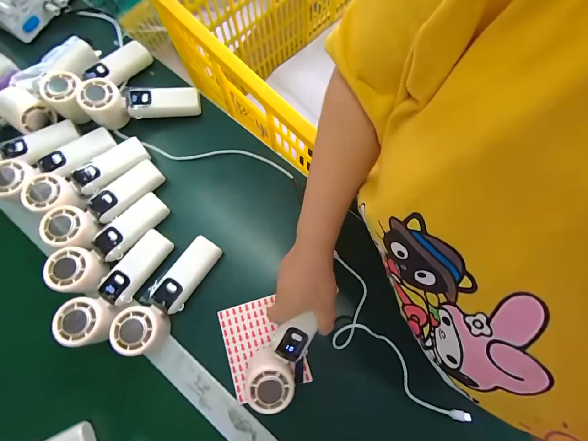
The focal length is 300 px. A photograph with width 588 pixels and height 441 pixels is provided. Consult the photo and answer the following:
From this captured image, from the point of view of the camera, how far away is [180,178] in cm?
46.4

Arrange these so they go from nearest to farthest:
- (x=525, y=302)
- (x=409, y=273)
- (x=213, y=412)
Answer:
(x=525, y=302), (x=409, y=273), (x=213, y=412)

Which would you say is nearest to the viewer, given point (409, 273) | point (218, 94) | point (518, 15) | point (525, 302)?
point (518, 15)

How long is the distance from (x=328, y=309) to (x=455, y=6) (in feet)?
0.933

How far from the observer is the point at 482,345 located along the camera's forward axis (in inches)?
7.26

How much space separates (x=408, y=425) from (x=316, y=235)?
0.375 m

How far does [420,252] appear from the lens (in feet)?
0.654

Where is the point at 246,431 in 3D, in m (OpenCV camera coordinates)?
(-0.061, 0.271, 0.384)

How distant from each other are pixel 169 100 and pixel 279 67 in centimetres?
48.7

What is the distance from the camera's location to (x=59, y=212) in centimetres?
39.5

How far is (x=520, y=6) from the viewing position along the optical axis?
124 millimetres

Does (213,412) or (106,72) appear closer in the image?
(213,412)

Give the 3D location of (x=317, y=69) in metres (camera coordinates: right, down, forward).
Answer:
(0.068, -0.436, 0.862)

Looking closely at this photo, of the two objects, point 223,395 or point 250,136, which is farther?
point 250,136

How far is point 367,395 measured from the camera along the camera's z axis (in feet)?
1.754

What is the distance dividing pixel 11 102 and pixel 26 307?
31.3cm

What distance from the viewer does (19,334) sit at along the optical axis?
45.0 centimetres

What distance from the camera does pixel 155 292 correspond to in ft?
1.274

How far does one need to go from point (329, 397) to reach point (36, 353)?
0.474 metres

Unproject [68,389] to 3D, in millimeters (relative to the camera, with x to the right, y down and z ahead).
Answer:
(-328, 245, 435)

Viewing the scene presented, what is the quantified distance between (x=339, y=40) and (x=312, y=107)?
64.6cm

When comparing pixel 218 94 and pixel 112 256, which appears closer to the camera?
pixel 112 256

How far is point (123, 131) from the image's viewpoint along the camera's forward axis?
0.475 meters
